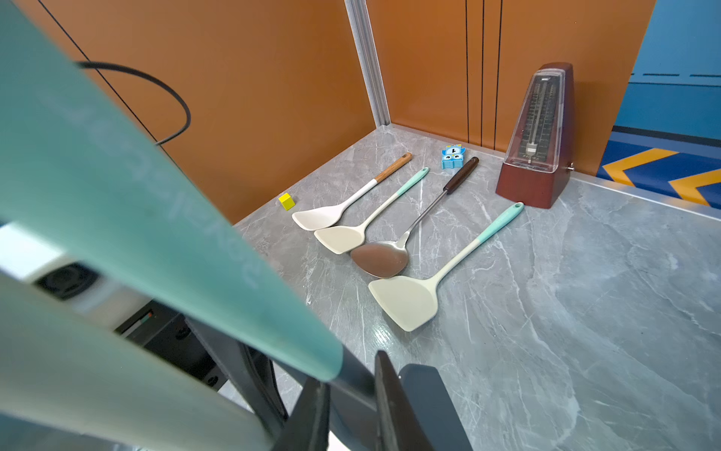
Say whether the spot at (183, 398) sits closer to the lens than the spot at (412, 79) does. yes
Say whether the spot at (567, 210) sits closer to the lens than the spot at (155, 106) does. yes
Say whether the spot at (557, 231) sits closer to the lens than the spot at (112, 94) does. yes
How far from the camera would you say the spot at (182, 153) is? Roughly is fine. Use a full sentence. Looking through the camera, the spot at (182, 153) is about 637 millimetres away.
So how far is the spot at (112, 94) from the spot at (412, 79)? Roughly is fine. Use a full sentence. Taking depth into account, the spot at (112, 94) and the spot at (412, 79) are 712 millimetres apart.
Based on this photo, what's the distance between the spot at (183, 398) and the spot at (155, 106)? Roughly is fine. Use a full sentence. The segment joining the spot at (183, 398) and the spot at (155, 106) has a length of 700 millimetres.
